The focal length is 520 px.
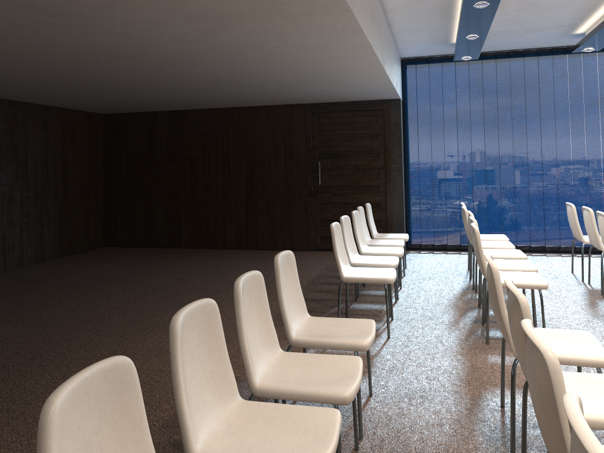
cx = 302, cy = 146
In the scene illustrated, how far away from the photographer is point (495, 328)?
172 inches

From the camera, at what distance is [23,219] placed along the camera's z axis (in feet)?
25.2

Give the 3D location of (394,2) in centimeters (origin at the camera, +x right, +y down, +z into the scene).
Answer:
(100, -156, 559)

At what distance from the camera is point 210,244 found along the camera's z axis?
29.5ft

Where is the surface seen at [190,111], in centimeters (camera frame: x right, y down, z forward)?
(-197, -63, 918)

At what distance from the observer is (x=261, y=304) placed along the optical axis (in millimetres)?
2554

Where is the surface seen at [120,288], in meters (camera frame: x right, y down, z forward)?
(-2.15, 1.68, 6.13)

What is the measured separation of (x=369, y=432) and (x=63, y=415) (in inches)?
78.1

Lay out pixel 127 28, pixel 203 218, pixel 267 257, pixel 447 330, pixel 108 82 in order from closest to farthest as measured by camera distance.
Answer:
pixel 127 28
pixel 447 330
pixel 108 82
pixel 267 257
pixel 203 218

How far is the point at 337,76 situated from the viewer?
616cm

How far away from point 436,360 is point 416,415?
0.86 m

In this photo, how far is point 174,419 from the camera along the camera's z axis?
2897 millimetres

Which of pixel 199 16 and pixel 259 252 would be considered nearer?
pixel 199 16

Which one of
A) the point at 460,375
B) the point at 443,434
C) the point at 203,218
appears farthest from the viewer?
the point at 203,218

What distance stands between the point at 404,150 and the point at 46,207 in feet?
19.1

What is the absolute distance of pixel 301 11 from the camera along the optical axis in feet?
11.6

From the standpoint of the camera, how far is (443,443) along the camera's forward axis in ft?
8.49

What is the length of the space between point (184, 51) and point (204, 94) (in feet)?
8.88

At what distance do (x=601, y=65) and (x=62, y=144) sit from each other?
8561mm

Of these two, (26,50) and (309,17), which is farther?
(26,50)

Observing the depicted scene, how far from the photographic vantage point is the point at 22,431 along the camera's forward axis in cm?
279

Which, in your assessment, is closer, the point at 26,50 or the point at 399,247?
the point at 26,50

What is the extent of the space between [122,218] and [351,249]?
565cm
